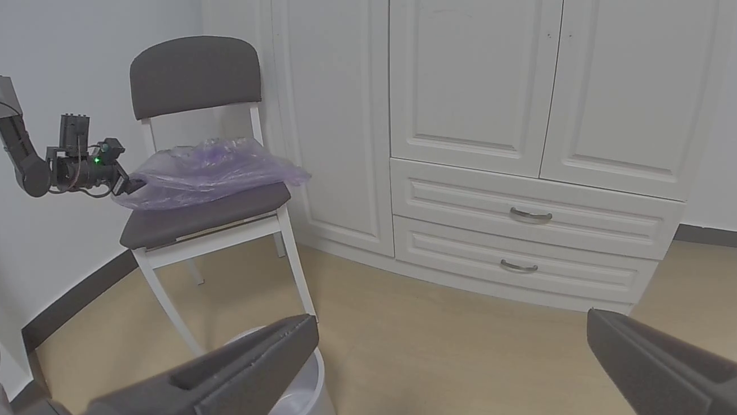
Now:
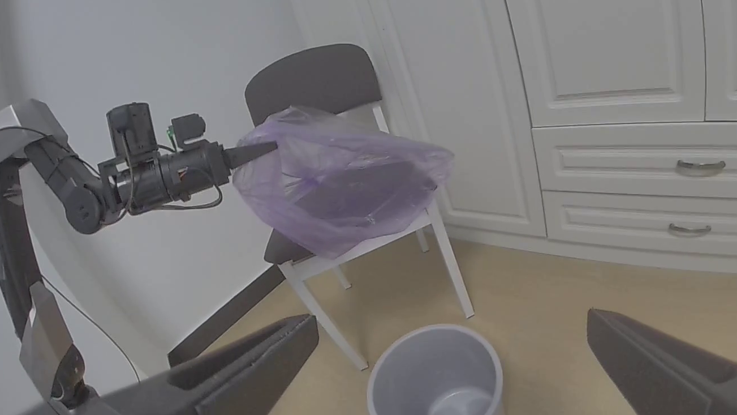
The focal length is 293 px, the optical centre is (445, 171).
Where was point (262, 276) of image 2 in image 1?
[115, 260]
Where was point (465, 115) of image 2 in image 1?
[334, 134]
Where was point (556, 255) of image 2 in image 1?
[402, 274]
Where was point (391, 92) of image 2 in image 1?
[271, 96]
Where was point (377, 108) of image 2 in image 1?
[255, 109]
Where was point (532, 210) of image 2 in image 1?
[383, 231]
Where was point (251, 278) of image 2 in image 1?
[105, 260]
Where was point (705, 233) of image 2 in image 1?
[533, 271]
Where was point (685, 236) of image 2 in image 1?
[516, 272]
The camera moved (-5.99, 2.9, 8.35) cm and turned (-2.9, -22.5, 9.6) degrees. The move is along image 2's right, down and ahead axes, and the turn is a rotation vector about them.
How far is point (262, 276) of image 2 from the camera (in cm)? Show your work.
Match in image 1: (115, 260)
Lens distortion: too large to triangulate
Depth: about 107.3 cm
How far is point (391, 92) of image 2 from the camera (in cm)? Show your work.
Match in image 1: (271, 96)
Lens distortion: too large to triangulate
Depth: about 90.5 cm
